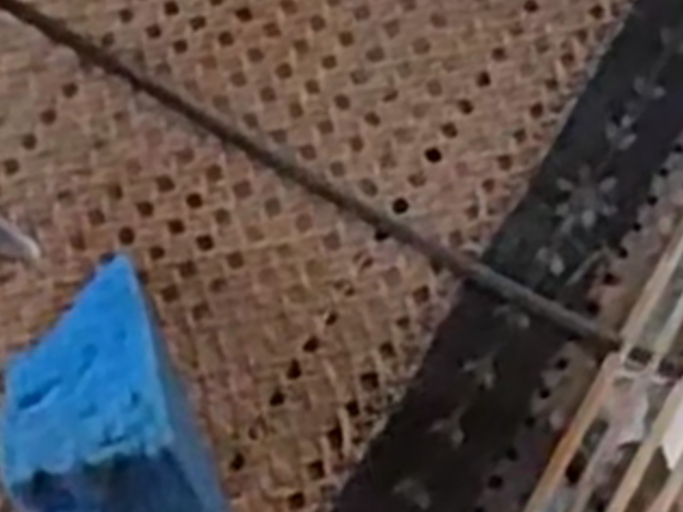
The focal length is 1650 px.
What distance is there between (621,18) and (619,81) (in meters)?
0.029

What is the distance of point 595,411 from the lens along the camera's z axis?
1.915ft

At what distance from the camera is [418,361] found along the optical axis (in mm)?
586

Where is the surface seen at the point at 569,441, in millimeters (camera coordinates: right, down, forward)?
(80, 65, 580)

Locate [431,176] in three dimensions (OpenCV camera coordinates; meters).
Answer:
(0.033, -0.030, 0.611)

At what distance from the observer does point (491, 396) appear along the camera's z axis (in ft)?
1.916

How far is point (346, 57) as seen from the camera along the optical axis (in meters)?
0.624

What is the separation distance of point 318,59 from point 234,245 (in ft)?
0.272

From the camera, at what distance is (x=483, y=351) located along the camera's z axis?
23.23 inches

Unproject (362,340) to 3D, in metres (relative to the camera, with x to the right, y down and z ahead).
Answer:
(0.007, 0.030, 0.586)

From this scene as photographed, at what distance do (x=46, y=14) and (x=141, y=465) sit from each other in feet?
0.641

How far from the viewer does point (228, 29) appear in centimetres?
62.3

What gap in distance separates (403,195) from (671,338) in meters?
0.109

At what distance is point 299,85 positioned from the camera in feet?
2.027

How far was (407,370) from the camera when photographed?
58.3 cm

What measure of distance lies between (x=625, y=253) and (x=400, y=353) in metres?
0.093

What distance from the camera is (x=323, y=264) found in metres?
0.594

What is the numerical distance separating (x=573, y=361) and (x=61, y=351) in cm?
18.1
